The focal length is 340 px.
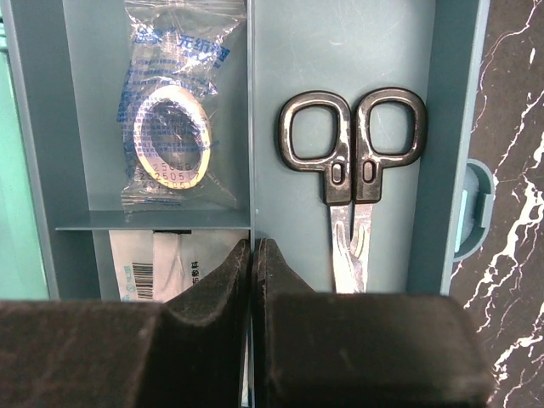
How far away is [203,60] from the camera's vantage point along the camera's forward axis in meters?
0.128

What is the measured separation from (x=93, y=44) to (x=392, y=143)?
126 mm

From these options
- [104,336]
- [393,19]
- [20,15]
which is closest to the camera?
[104,336]

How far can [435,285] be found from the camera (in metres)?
0.138

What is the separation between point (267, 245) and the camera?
5.12 inches

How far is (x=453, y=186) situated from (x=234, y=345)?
0.326 feet

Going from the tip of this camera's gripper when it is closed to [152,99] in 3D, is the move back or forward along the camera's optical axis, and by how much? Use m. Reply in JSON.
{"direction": "back", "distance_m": 0.027}

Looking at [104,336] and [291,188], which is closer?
[104,336]

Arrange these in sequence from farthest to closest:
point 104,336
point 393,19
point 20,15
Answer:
point 393,19
point 20,15
point 104,336

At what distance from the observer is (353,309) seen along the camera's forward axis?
0.033 meters

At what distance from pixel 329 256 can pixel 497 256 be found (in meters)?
0.206

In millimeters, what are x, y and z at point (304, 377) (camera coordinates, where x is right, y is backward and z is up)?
(3, -31, -16)

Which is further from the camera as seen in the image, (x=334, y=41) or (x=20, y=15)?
(x=334, y=41)

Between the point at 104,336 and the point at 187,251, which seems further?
the point at 187,251

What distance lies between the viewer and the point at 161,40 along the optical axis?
0.126 metres

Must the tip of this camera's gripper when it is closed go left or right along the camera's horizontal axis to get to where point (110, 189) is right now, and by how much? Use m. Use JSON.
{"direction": "left", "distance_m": 0.060}

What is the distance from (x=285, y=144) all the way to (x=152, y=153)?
0.052 metres

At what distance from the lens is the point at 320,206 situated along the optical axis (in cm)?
14.8

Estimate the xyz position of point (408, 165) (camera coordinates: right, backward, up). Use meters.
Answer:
(0.059, -0.146, 0.018)

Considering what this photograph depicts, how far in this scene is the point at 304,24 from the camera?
0.432 feet

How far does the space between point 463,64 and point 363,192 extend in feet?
0.195

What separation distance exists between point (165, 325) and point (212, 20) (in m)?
0.123

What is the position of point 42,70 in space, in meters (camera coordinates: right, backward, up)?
(-0.081, -0.117, 0.048)

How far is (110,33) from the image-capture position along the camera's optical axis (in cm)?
12.7

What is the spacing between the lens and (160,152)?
5.02 inches

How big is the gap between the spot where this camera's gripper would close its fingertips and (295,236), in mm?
19

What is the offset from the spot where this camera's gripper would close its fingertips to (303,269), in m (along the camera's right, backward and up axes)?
(0.023, -0.010, -0.013)
